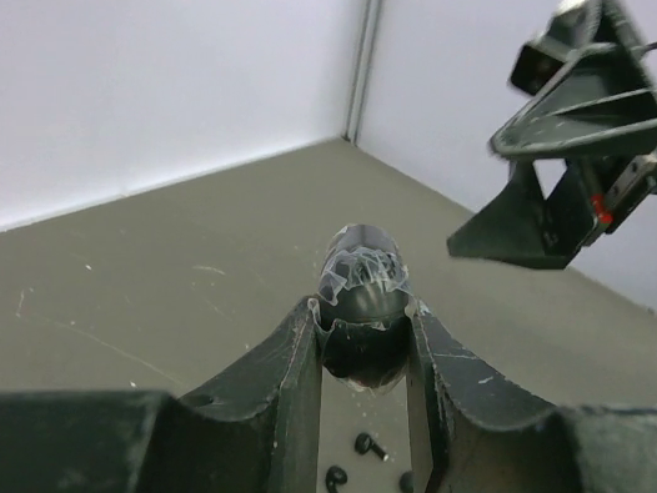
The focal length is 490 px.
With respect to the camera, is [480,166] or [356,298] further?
[480,166]

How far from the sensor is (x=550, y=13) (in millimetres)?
685

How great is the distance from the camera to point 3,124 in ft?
1.937

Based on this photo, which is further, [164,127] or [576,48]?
[164,127]

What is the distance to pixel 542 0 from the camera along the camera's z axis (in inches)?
27.02

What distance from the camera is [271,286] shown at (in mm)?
601

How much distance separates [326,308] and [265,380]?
0.039m

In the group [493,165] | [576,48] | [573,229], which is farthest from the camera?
[493,165]

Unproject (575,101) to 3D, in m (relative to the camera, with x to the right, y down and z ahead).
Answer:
(0.126, -0.074, 0.239)

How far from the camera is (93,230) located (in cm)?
64.4

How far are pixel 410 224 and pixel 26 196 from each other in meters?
0.530

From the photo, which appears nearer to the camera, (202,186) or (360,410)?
(360,410)

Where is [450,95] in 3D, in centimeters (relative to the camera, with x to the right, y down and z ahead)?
(21.5, -26.6, 84.5)

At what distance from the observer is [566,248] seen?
306 mm

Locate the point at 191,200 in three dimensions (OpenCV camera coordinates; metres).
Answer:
(-0.200, -0.068, 0.733)

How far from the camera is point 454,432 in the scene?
62mm

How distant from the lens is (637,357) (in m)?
0.583

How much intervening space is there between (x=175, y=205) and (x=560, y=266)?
1.820ft

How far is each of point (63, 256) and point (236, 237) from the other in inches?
8.12

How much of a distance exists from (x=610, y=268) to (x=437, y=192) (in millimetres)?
309

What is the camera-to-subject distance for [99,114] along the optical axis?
0.662 metres

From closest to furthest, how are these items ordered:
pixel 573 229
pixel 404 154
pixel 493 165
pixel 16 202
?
1. pixel 573 229
2. pixel 16 202
3. pixel 493 165
4. pixel 404 154
